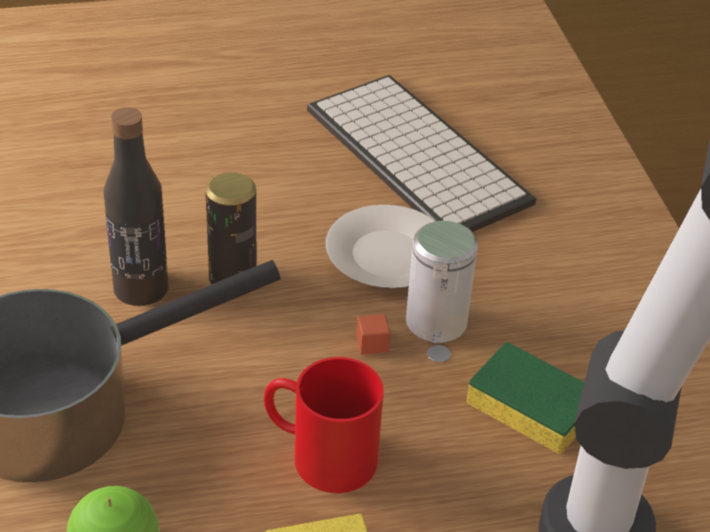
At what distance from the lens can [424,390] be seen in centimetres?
141.1

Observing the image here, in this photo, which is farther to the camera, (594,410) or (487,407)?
(487,407)

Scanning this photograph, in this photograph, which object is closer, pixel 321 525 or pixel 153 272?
pixel 321 525

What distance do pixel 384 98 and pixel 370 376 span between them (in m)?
0.571

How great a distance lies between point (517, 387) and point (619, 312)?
20.0 centimetres

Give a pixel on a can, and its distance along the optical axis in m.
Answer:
[231,225], 1.435 m

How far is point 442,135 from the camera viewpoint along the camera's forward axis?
1.709 metres

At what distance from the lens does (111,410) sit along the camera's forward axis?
1.308 m

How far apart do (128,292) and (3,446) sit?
0.261 m

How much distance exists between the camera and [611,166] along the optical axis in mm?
1705

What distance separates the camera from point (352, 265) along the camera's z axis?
1534 mm

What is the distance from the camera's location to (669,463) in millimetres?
1353

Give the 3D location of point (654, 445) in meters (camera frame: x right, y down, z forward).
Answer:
(0.244, 0.147, 1.119)

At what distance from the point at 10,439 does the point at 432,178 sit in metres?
0.621

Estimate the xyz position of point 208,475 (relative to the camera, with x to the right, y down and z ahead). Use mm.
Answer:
(-141, 201, 1317)

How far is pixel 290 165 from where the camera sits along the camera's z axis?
5.508 feet

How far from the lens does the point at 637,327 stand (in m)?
1.079

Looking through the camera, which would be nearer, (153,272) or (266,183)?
(153,272)
